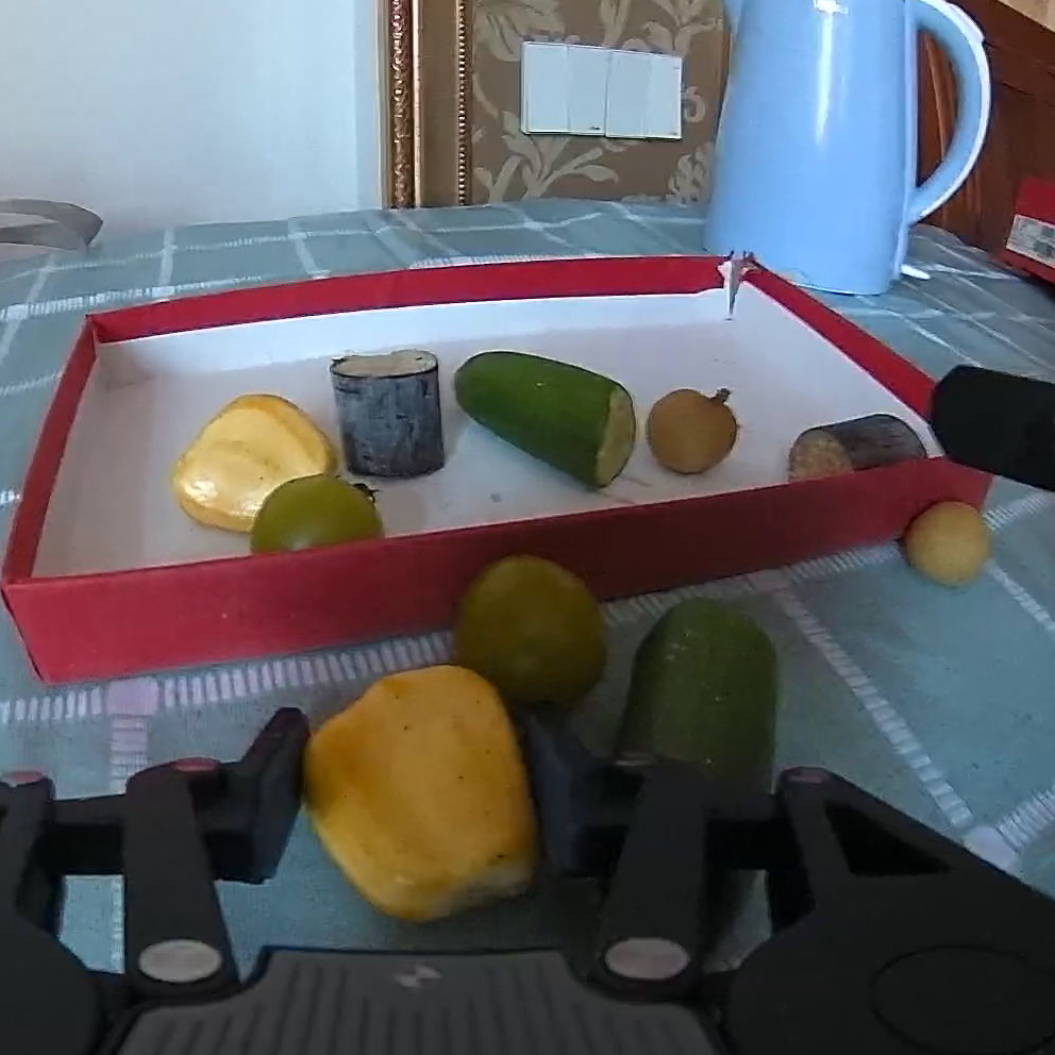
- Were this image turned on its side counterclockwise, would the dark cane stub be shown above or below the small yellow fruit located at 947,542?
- Below
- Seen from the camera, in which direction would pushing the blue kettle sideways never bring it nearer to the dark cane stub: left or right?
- Right
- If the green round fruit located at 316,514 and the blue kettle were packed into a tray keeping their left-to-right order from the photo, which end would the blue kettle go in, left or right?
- Right
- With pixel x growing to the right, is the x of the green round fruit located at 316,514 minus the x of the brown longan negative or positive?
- Negative
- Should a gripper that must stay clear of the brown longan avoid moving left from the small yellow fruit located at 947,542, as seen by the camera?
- Yes
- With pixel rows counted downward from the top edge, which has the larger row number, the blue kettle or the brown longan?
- The brown longan
